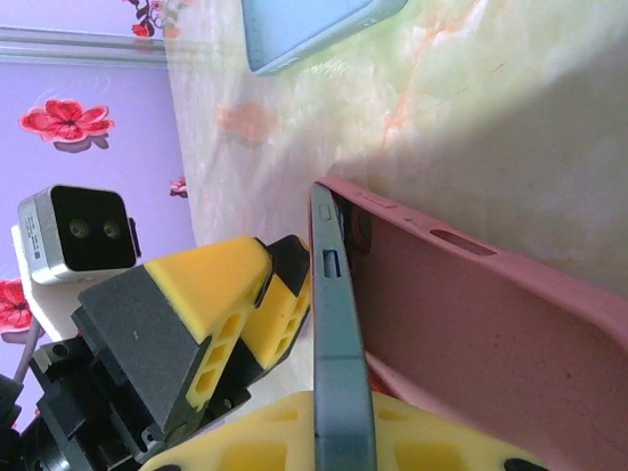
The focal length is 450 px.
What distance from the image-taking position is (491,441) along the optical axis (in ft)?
0.222

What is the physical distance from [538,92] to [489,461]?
0.250 ft

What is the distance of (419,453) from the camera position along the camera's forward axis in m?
0.069

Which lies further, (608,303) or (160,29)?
(160,29)

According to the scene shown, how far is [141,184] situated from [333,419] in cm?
69.0

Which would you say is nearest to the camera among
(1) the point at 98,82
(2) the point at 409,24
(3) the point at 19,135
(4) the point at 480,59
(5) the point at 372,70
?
(4) the point at 480,59

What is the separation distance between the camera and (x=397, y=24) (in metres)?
0.140

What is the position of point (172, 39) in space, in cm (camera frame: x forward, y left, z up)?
(57.4, 18.0, 25.0)

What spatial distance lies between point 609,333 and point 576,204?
2.7 cm

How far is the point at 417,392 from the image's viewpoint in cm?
15.1

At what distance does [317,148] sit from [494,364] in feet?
0.413

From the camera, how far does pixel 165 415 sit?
0.152 metres

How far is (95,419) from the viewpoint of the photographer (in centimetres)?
16.2

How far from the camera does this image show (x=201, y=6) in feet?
1.305

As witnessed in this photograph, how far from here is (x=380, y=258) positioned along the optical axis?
0.162m

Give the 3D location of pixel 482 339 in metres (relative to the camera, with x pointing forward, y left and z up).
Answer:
(0.120, -0.047, -0.029)

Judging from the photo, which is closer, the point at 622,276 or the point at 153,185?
the point at 622,276

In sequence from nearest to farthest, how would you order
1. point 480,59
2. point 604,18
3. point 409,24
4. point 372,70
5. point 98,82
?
point 604,18 → point 480,59 → point 409,24 → point 372,70 → point 98,82

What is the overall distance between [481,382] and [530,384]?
1.8 centimetres

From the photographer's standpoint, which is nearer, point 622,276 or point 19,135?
point 622,276

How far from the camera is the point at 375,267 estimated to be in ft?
0.544

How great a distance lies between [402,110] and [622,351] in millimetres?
92

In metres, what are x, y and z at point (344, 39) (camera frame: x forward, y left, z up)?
(0.172, -0.012, 0.076)
